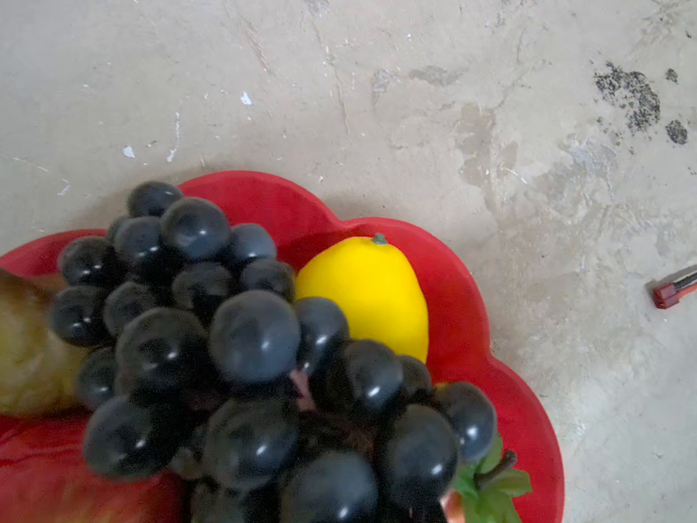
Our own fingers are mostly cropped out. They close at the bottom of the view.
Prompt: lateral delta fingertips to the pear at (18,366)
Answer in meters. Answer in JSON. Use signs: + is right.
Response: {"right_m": -0.12}

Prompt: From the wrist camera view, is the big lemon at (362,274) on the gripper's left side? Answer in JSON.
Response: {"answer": true}

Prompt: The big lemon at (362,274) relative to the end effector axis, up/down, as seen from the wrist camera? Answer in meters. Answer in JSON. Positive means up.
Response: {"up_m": 0.03}

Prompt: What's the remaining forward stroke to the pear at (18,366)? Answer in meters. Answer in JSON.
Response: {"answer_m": 0.03}

